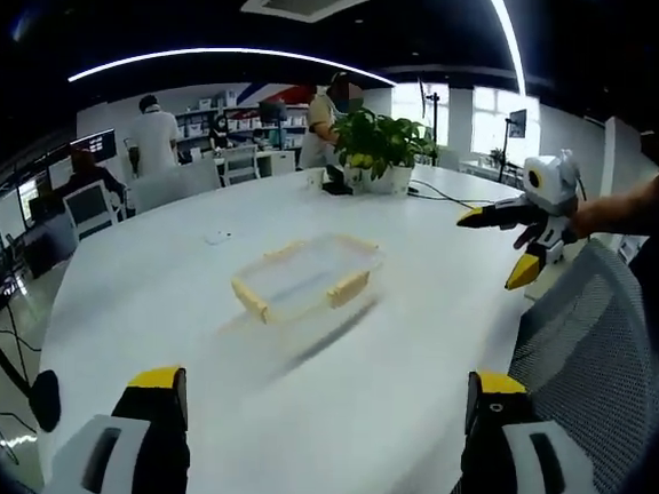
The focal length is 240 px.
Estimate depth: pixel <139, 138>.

167.9 centimetres

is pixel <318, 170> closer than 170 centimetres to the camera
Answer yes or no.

Yes

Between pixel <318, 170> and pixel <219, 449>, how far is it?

88.4 centimetres

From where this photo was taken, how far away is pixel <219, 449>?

13.4 centimetres

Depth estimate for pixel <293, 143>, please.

530.7 centimetres

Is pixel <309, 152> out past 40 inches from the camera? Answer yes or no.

Yes

